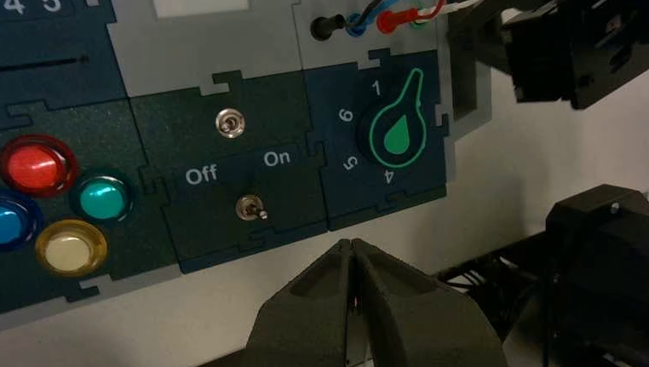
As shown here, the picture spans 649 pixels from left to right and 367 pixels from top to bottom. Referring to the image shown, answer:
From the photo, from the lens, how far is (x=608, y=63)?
0.15 meters

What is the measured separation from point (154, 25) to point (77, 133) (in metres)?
0.07

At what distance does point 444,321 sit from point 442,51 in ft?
0.75

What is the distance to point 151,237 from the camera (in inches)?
8.75

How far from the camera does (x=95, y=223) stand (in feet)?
0.69

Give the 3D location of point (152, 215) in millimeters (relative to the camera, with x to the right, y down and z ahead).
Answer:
(-103, 19, 220)

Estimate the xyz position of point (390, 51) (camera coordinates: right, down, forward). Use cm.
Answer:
(4.4, -8.9, 24.9)

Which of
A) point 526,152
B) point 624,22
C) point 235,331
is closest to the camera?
point 624,22

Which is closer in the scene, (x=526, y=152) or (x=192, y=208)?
(x=192, y=208)

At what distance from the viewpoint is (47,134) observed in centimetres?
19.2

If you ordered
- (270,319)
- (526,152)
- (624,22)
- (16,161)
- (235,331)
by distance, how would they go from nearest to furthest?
(270,319) < (624,22) < (16,161) < (235,331) < (526,152)

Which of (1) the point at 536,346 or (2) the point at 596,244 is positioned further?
(1) the point at 536,346

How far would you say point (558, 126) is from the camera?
42.5 centimetres

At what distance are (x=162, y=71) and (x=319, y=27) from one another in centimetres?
9.4

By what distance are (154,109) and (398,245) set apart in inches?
10.59

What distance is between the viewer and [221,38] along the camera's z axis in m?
0.21

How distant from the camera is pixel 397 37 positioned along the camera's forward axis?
0.25 metres

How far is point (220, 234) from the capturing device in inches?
9.32

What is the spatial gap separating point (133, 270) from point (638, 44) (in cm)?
28.6

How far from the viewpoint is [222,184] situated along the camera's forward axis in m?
0.23

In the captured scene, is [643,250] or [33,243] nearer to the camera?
[33,243]

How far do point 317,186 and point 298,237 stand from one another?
0.04m

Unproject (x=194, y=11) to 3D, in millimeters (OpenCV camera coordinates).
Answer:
(-72, -95, 205)
